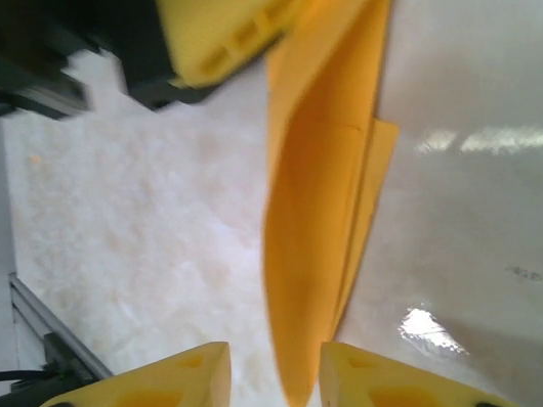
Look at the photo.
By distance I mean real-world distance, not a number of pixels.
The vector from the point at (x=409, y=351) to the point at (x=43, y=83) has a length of 11 centimetres.
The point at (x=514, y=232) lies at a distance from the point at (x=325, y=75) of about 6 centimetres.
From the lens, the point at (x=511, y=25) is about 8 centimetres away.
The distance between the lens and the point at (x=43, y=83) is 9 centimetres.
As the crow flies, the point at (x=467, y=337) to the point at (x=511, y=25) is 7 centimetres.
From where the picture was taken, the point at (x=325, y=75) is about 11 centimetres away.
